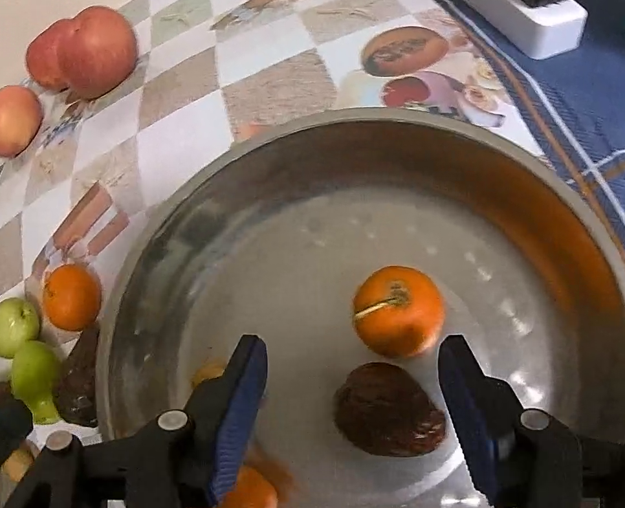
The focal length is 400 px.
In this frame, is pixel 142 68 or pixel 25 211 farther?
pixel 142 68

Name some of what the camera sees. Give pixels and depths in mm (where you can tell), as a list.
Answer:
- brown fruit (391, 410): 130 mm
- small yellowish fruit (209, 371)
- stem (375, 309): 140 mm
- steel bowl (598, 265): 124 mm

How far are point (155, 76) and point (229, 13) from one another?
85 millimetres

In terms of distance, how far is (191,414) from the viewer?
3.21 inches

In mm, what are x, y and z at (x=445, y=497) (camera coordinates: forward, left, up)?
(137, -53, -103)

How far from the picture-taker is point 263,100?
0.22 m

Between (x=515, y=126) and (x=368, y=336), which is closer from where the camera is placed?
(x=368, y=336)

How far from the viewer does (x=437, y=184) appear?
174 millimetres

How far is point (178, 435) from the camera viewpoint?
0.07 m

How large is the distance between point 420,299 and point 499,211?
0.06 metres

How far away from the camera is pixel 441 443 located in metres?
0.15

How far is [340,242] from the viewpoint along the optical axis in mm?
187

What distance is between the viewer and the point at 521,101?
0.589 ft

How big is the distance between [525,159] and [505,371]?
0.09 m

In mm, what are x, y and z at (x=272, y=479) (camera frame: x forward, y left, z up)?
(159, 20, -102)

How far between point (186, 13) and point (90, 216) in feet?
0.70

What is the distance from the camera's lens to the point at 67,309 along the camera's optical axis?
7.55 inches

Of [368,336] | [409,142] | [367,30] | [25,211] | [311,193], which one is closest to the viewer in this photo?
[368,336]
